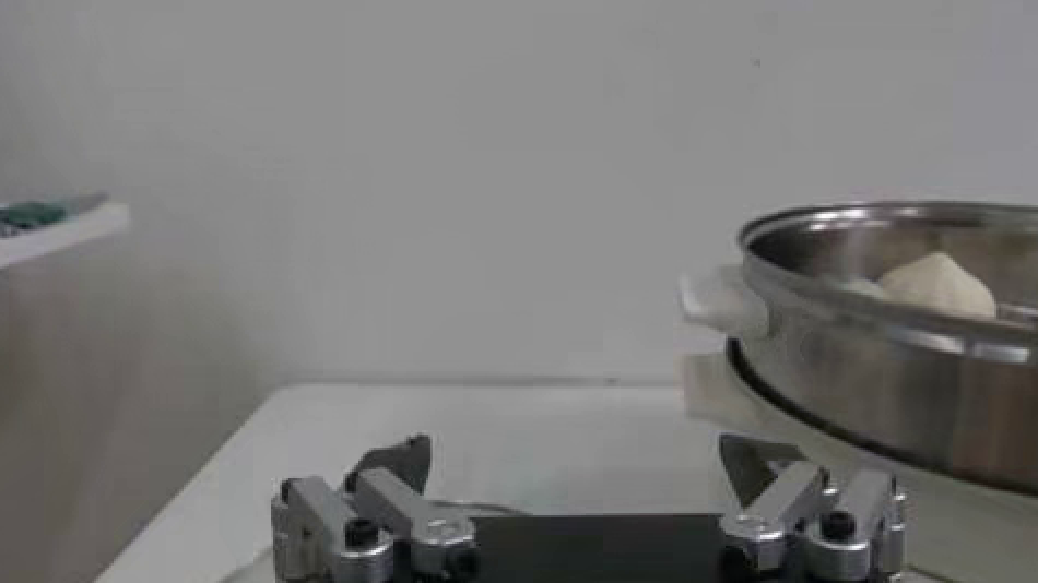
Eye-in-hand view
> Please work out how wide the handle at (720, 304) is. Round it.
~5 cm
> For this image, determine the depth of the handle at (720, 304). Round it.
~39 cm
